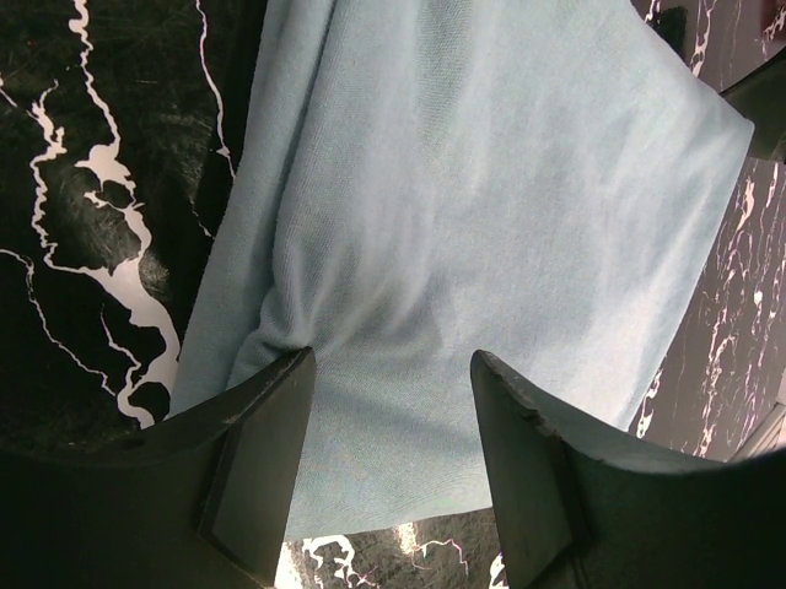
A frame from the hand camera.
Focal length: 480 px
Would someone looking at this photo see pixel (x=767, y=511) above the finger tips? No.
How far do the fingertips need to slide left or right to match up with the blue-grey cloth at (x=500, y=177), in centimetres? Best guess: 3.9 cm to the right.
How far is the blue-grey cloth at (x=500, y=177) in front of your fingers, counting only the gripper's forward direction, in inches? Roughly 2.5 in ahead of the tips.
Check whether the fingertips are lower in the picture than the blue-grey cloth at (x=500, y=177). Yes.
